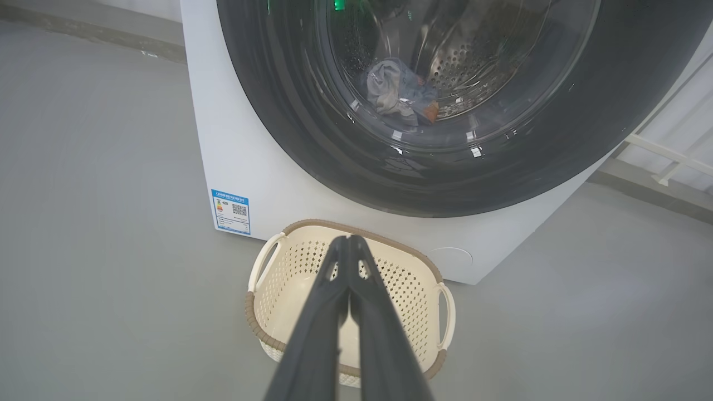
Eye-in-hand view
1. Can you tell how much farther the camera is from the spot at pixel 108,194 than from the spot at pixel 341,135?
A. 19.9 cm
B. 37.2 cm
A.
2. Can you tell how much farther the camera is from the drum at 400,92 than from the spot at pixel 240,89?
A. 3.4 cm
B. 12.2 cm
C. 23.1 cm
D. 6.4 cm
D.
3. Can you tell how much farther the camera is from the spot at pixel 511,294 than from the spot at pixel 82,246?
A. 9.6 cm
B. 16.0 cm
B.
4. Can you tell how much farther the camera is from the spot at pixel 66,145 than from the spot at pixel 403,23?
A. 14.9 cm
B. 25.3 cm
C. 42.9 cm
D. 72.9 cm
B.
